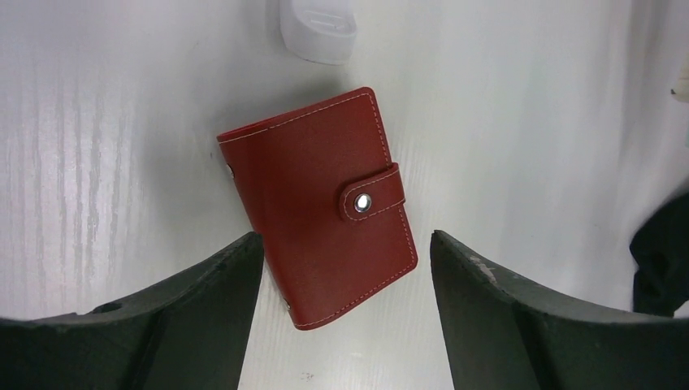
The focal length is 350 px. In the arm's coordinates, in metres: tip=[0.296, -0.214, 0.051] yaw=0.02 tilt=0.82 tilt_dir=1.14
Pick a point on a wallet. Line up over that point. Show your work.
Wallet: pixel (314, 170)
Where the gripper would land: (325, 227)
Error right in the picture ~ -0.005 m
Error up in the picture ~ 0.028 m
Picture right, in the arm's axes = (cos(yaw), sin(yaw)) = (cos(0.02), sin(0.02)) = (1.000, 0.020)
Picture up, in the arm's axes = (-sin(yaw), cos(yaw)) = (-0.020, 1.000)
Move = error right * picture right + error up * picture up = -0.005 * (1.000, 0.020) + 0.028 * (-0.020, 1.000) = (-0.006, 0.028) m
Target = tip + move = (0.296, -0.214) + (-0.006, 0.028) = (0.290, -0.186) m
Distance to move = sqrt((-0.006)**2 + 0.028**2) = 0.029 m
Lined up already (within 0.02 m)? 0.029 >= 0.02, so no
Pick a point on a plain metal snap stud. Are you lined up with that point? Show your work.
Plain metal snap stud: pixel (362, 202)
Where the gripper would land: (325, 227)
Error right in the picture ~ 0.018 m
Error up in the picture ~ 0.012 m
Picture right, in the arm's axes = (cos(yaw), sin(yaw)) = (cos(0.02), sin(0.02)) = (1.000, 0.020)
Picture up, in the arm's axes = (-sin(yaw), cos(yaw)) = (-0.020, 1.000)
Move = error right * picture right + error up * picture up = 0.018 * (1.000, 0.020) + 0.012 * (-0.020, 1.000) = (0.018, 0.012) m
Target = tip + move = (0.296, -0.214) + (0.018, 0.012) = (0.314, -0.202) m
Distance to move = sqrt(0.018**2 + 0.012**2) = 0.022 m
Lined up (within 0.02 m)? 0.022 >= 0.02, so no
